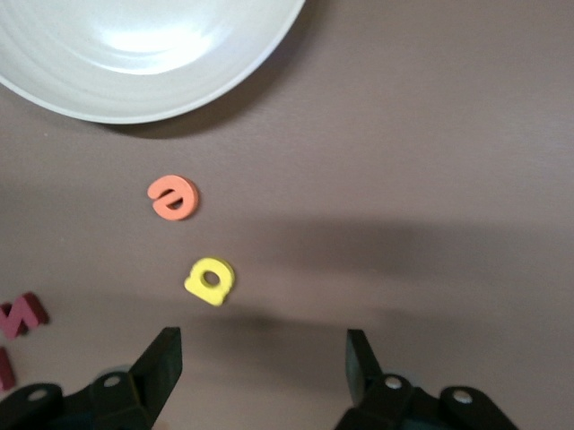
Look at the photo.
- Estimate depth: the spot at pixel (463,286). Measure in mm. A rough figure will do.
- 203 millimetres
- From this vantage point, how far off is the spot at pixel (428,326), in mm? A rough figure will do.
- 206 millimetres
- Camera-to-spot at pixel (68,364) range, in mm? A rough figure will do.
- 216 millimetres
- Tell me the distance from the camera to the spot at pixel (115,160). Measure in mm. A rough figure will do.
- 200 millimetres
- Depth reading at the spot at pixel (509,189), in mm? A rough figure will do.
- 195 millimetres
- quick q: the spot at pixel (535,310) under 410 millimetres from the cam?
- yes
